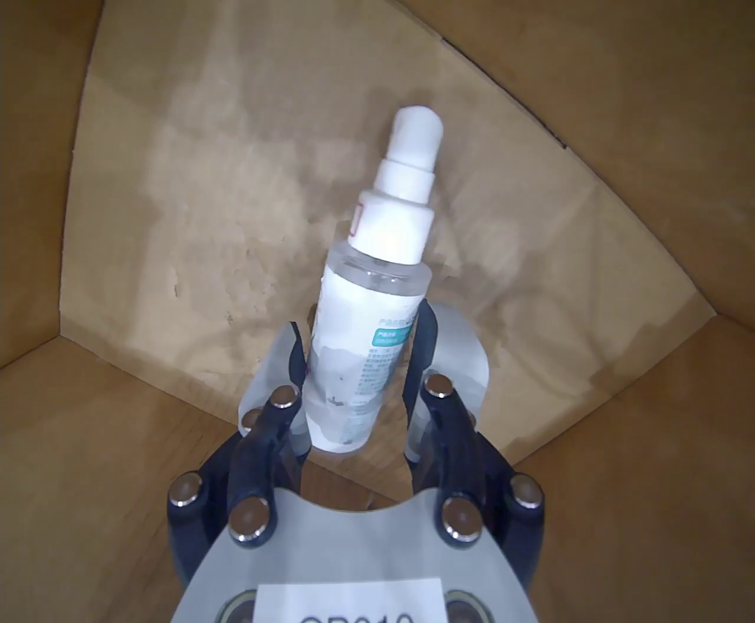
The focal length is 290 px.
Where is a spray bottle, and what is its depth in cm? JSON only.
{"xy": [376, 279], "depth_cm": 9.1}
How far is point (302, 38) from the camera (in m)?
0.10
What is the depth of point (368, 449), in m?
0.19
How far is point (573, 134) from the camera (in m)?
0.09
